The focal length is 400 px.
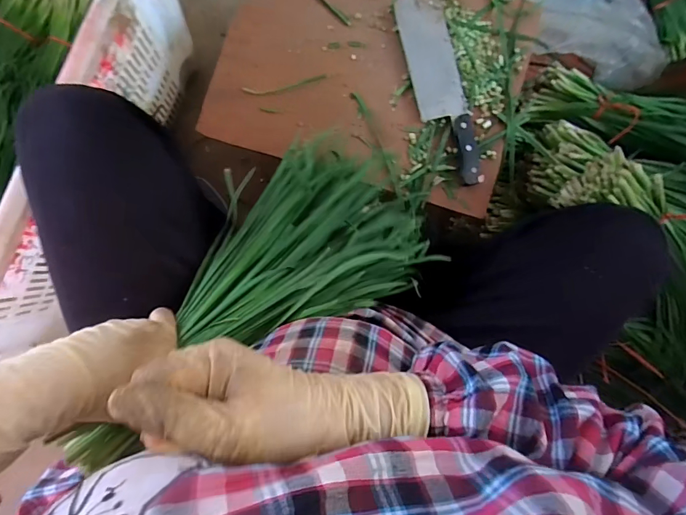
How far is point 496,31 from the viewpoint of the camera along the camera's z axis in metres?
0.588

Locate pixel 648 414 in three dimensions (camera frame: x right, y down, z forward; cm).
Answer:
(20.0, 10.3, 27.0)

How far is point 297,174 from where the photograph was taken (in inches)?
17.04

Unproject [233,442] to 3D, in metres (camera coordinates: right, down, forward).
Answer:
(-0.052, 0.088, 0.189)

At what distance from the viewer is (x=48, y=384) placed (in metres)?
0.226

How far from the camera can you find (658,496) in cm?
21.3

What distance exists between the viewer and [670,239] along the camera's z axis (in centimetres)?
54.6

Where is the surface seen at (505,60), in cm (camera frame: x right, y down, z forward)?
(23.7, -28.8, 58.6)

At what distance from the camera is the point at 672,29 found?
0.805 meters

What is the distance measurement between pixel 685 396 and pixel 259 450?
753mm

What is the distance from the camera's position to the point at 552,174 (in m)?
0.586

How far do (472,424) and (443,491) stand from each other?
53mm

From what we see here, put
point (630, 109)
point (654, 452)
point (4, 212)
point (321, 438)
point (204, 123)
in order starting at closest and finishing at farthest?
point (321, 438) → point (654, 452) → point (4, 212) → point (204, 123) → point (630, 109)

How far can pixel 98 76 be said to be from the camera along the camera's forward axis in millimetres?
469

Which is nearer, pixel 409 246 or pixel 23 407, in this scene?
pixel 23 407

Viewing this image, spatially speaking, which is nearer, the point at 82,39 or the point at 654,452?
the point at 654,452

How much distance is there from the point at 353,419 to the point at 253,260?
203mm

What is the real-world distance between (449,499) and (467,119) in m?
0.514

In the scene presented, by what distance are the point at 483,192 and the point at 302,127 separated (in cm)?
27.4

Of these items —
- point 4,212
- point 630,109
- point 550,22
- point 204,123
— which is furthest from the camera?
point 550,22

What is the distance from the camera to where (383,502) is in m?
0.167

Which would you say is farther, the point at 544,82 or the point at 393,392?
the point at 544,82

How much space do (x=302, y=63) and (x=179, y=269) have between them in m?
0.353
